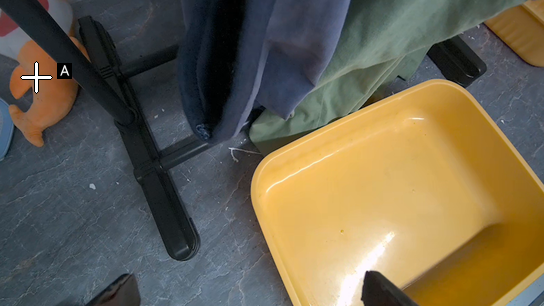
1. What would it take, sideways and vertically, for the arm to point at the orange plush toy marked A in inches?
12 in left; 1 in up
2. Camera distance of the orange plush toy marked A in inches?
13 in
